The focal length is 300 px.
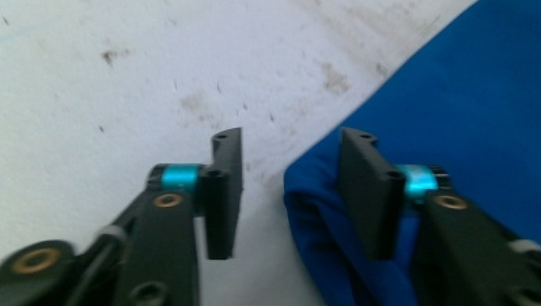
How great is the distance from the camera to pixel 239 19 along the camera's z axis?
17.3cm

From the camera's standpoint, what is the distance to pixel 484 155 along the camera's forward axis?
133mm

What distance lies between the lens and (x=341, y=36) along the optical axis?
7.05 inches

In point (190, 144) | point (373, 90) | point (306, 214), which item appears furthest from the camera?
point (373, 90)

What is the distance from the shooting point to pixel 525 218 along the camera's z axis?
11.6 cm

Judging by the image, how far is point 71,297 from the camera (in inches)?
2.03

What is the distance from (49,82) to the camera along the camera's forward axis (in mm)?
134

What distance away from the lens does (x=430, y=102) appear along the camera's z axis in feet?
0.495

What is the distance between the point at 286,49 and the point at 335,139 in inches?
2.57

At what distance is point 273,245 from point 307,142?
50 mm

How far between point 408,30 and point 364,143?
0.138 meters

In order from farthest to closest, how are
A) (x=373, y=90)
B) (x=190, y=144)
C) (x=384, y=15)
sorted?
(x=384, y=15) > (x=373, y=90) > (x=190, y=144)

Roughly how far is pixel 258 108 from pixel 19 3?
0.144m

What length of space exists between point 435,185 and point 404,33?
145 mm

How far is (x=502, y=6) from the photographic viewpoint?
0.205 meters

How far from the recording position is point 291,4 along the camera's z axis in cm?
18.7

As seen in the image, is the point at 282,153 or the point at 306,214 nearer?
the point at 306,214

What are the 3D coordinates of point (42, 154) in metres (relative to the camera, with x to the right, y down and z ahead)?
(-0.093, 0.001, 0.117)

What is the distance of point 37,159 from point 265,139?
9.4 cm

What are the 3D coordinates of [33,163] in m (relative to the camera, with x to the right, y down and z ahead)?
(-0.095, 0.004, 0.115)

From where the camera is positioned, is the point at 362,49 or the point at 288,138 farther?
the point at 362,49

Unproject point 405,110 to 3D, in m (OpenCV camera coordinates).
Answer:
(0.066, -0.021, 0.145)

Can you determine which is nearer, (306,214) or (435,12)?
(306,214)
